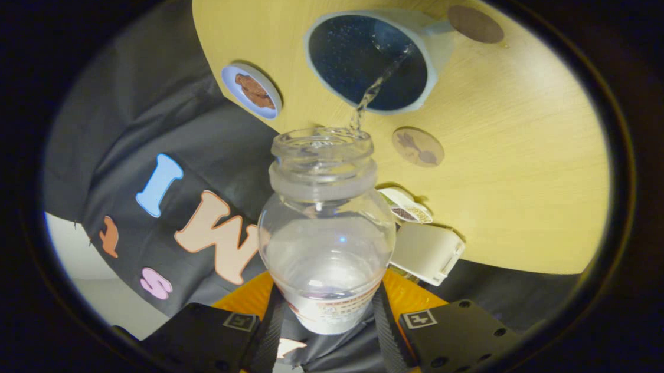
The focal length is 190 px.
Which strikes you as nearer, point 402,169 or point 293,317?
point 402,169

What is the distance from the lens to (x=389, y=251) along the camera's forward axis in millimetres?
87

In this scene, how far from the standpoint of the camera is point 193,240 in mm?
604

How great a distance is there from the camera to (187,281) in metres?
0.576

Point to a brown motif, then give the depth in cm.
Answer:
(251, 91), 36.4 cm

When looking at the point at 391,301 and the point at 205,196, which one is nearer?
the point at 391,301

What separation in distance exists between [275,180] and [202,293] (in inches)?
36.87

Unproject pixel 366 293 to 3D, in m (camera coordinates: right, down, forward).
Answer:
(0.018, 0.064, 0.084)

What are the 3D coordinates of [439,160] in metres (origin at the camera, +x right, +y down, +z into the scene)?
(0.163, -0.047, 0.259)

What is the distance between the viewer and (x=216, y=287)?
611 mm

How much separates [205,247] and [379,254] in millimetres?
790

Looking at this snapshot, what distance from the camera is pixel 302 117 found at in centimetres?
42.1

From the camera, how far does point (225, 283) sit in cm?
62.5

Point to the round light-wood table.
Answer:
(527, 168)

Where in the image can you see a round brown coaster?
(475,25)

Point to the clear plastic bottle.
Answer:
(327,233)

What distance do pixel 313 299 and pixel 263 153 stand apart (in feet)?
2.273

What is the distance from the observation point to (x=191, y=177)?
615 mm

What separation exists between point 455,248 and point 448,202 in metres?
0.148

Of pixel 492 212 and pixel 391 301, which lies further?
pixel 492 212

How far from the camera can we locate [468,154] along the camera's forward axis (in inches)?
8.35
